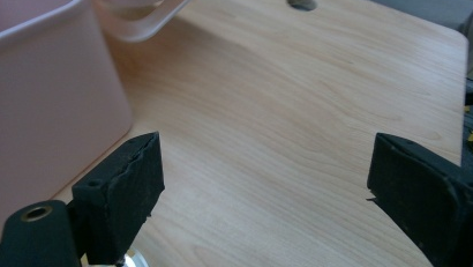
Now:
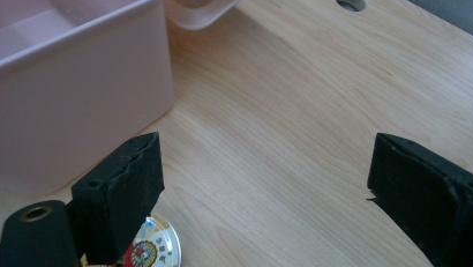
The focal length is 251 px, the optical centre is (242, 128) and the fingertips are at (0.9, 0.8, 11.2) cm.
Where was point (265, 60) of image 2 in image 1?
[225, 67]
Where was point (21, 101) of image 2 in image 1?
out of view
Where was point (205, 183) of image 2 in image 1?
[175, 200]
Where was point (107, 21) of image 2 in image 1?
[27, 29]
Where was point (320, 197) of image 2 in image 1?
[300, 194]
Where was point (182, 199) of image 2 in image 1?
[152, 222]
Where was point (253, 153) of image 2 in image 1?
[223, 160]
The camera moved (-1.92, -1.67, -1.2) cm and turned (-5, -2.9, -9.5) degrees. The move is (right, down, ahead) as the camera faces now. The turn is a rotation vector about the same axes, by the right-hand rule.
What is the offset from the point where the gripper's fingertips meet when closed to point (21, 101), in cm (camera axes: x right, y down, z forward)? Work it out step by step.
Same point in image 1: out of view, so can't triangulate
Depth ≈ 12.9 cm
Right of the camera = (x - centre x) · depth / focal length = (21 - 242) · 12.9 / 251 = -11.4 cm
Down from the camera = (y - centre y) · depth / focal length = (101 - 128) · 12.9 / 251 = -1.4 cm
Offset = (right, down, depth) - fingertips = (-11.4, -1.4, 12.9) - (0.9, 0.8, 11.2) = (-12.3, -2.2, 1.7) cm
Between the fingers? no
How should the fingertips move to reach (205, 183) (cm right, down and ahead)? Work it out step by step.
Same point in image 1: (175, 200)
Lens distortion: small
With the camera's turn undone = (175, 200) rotated by (5, 2.9, 9.5) degrees = (181, 166)
Parallax in x = 181 - 205 = -24 px
Pixels from centre = 181 - 242 = -61 px
Depth = (focal length · move right - pixels from centre · move ahead) / parallax = (251 · (-1.92) - (-61) · (-1.2)) / (-24) = (-481.92 - 73.2) / (-24) = -555.12 / (-24) = 23.1 cm
Right of the camera = (x - centre x) · depth / focal length = (205 - 242) · 23.1 / 251 = -3.4 cm
Down from the camera = (y - centre y) · depth / focal length = (183 - 128) · 23.1 / 251 = 5.1 cm
Offset = (right, down, depth) - fingertips = (-3.4, 5.1, 23.1) - (0.9, 0.8, 11.2) = (-4.3, 4.3, 11.9) cm
Between the fingers? no
